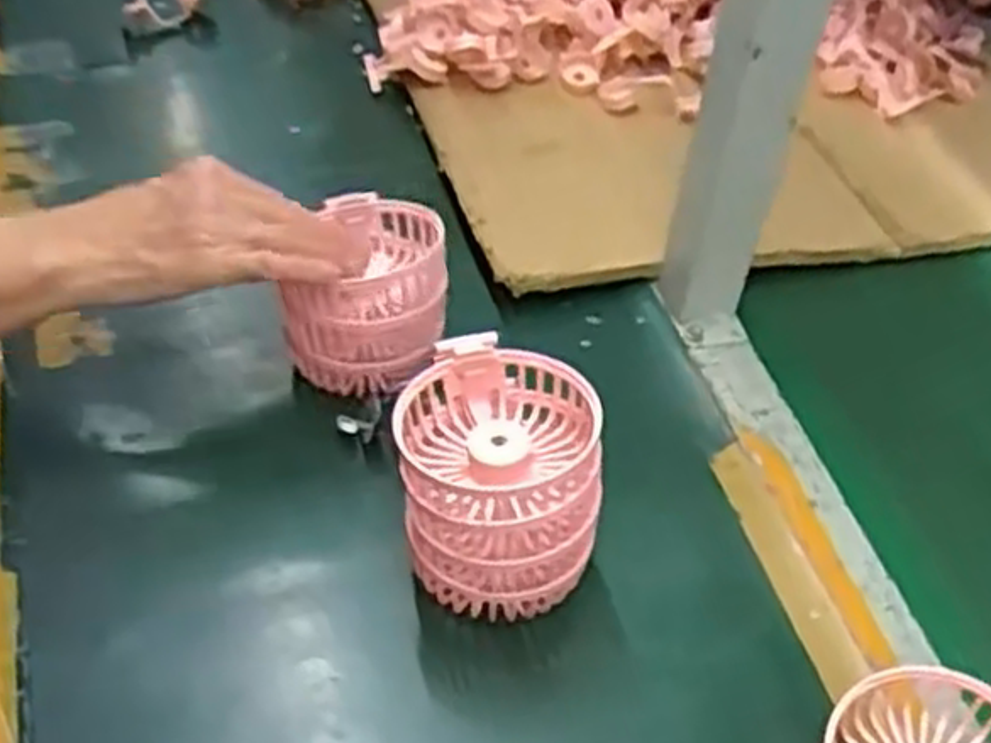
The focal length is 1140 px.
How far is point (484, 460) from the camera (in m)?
0.499
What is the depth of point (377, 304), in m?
0.599
